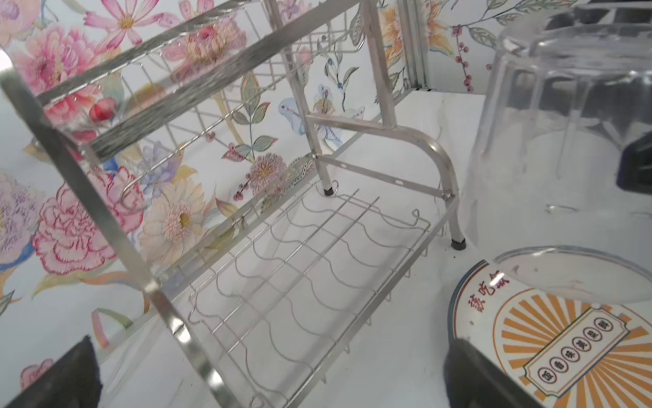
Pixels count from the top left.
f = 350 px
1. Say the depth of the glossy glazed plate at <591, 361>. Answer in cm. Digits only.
35.3
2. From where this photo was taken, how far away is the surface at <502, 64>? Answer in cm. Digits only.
14.6
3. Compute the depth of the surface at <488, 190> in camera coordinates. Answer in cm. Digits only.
16.7
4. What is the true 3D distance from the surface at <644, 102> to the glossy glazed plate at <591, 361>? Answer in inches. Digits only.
11.8
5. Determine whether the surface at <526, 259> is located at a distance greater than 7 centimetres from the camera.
Yes.
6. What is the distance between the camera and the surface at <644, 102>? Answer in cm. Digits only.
12.3
